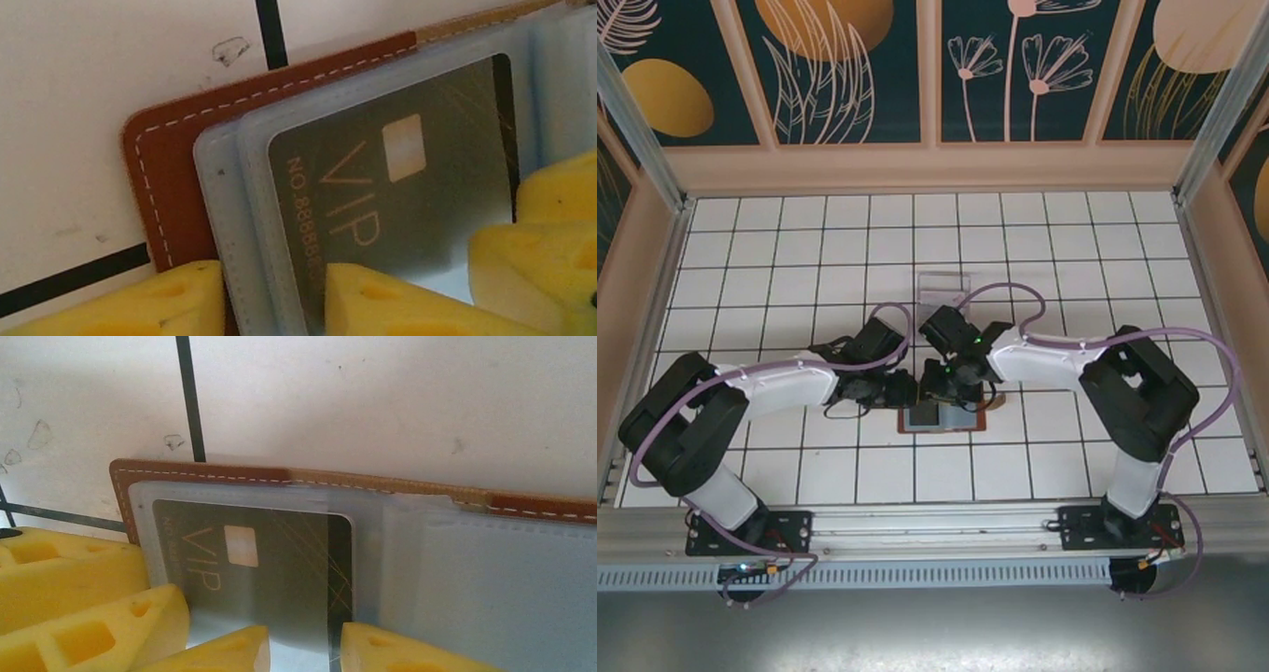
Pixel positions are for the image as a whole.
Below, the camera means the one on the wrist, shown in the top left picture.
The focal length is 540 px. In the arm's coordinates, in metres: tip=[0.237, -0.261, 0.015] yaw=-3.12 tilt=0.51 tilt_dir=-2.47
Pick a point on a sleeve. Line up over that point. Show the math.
Sleeve: pixel (404, 157)
Where the gripper would land: (272, 288)
Gap right in the picture ~ 0.024 m
Gap up in the picture ~ 0.021 m
Picture right, in the arm's axes = (cos(yaw), sin(yaw)) = (cos(-3.12), sin(-3.12)) = (-1.000, -0.022)
Picture up, in the arm's axes = (-sin(yaw), cos(yaw)) = (0.022, -1.000)
Move = gap right * picture right + gap up * picture up = 0.024 * (-1.000, -0.022) + 0.021 * (0.022, -1.000) = (-0.024, -0.022) m
New position = tip + move = (0.237, -0.261) + (-0.024, -0.022) = (0.213, -0.283) m
Distance to move = sqrt((-0.024)**2 + (-0.022)**2) = 0.033 m
Lined up before the move (within 0.02 m)? 0.033 >= 0.02, so no
